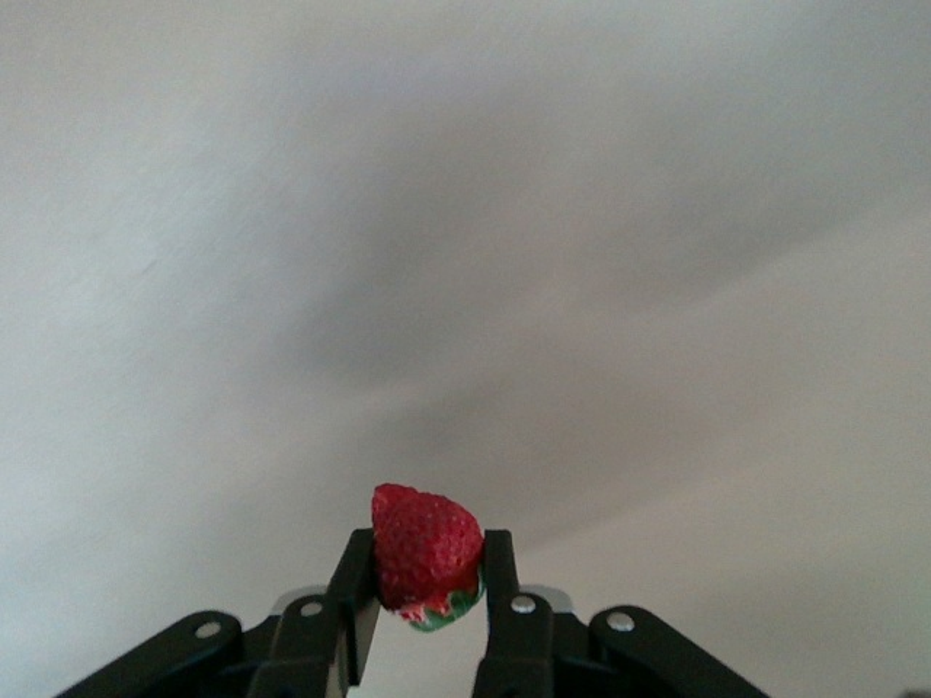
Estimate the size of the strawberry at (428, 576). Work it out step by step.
True size ≈ 3.5 cm
Edge pixels: (428, 493), (428, 630)
Size in pixels = 630 − 493 = 137 px
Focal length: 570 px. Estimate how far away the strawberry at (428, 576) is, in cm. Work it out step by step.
Depth = focal length × true size ÷ size in pixels = 570 × 3.5 ÷ 137 = 14.6 cm
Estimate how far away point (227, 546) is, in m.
0.350
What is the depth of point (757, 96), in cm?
18.8
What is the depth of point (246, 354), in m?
0.266
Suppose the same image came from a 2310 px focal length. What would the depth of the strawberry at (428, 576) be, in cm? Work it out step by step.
Depth = focal length × true size ÷ size in pixels = 2310 × 3.5 ÷ 137 = 59.0 cm
